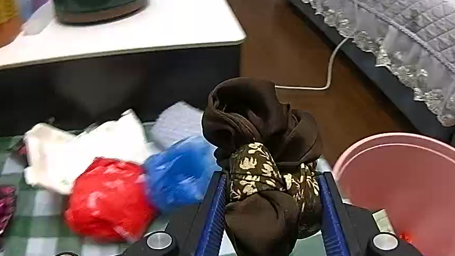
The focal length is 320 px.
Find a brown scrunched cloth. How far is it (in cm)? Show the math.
Pixel: (263, 139)
Edge pixels: (248, 78), (290, 253)
Span in pixels = √((290 − 248)² + (253 − 78)²) = 180 px
Actual span ≈ 6.3 cm
Distance from the camera = focal length × actual span / span in pixels = 320 × 6.3 / 180 = 11.2 cm
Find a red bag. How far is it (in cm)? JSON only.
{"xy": [109, 201], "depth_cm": 22.7}
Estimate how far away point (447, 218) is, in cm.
43.4
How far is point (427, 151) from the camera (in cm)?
44.0
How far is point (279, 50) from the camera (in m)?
1.247
